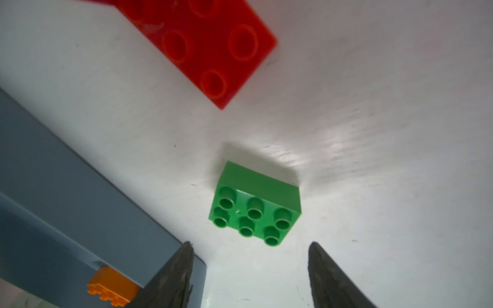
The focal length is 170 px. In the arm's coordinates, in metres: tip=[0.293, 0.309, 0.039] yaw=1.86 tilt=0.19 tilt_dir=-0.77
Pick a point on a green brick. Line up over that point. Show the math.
Green brick: at (255, 203)
Going straight down, the gripper lands at: (252, 233)
Offset right in the picture ≈ 0.002 m
Offset up in the picture ≈ 0.023 m
Picture right, in the arm's axes = (cos(yaw), sin(yaw)) = (cos(1.86), sin(1.86)) = (-0.285, 0.958)
Picture up, in the arm's axes = (-sin(yaw), cos(yaw)) = (-0.958, -0.285)
Move = offset right × picture right + offset up × picture up = 0.002 × (-0.285, 0.958) + 0.023 × (-0.958, -0.285) = (-0.023, -0.005) m
Goal = tip + move = (0.293, 0.309) + (-0.023, -0.005) = (0.270, 0.304) m
Length of the move = √((-0.023)² + (-0.005)²) = 0.024 m
Lined up to begin with (within 0.02 m)? 0.024 ≥ 0.02, so no
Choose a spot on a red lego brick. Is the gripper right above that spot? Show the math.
Red lego brick: at (213, 36)
Going straight down, the gripper lands at: (252, 233)
Offset right in the picture ≈ -0.014 m
Offset up in the picture ≈ 0.094 m
Picture right, in the arm's axes = (cos(yaw), sin(yaw)) = (cos(1.86), sin(1.86)) = (-0.285, 0.958)
Picture up, in the arm's axes = (-sin(yaw), cos(yaw)) = (-0.958, -0.285)
Move = offset right × picture right + offset up × picture up = -0.014 × (-0.285, 0.958) + 0.094 × (-0.958, -0.285) = (-0.086, -0.040) m
Goal = tip + move = (0.293, 0.309) + (-0.086, -0.040) = (0.207, 0.269) m
Length of the move = √((-0.086)² + (-0.040)²) = 0.095 m
Lined up (within 0.02 m)? 0.095 ≥ 0.02, so no
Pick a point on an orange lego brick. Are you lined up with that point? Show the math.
Orange lego brick: at (110, 285)
Going straight down, the gripper lands at: (252, 233)
Offset right in the picture ≈ -0.167 m
Offset up in the picture ≈ -0.137 m
Picture right, in the arm's axes = (cos(yaw), sin(yaw)) = (cos(1.86), sin(1.86)) = (-0.285, 0.958)
Picture up, in the arm's axes = (-sin(yaw), cos(yaw)) = (-0.958, -0.285)
Move = offset right × picture right + offset up × picture up = -0.167 × (-0.285, 0.958) + (-0.137) × (-0.958, -0.285) = (0.179, -0.121) m
Goal = tip + move = (0.293, 0.309) + (0.179, -0.121) = (0.472, 0.188) m
Length of the move = √(0.179² + (-0.121)²) = 0.216 m
Lined up (within 0.02 m)? 0.216 ≥ 0.02, so no
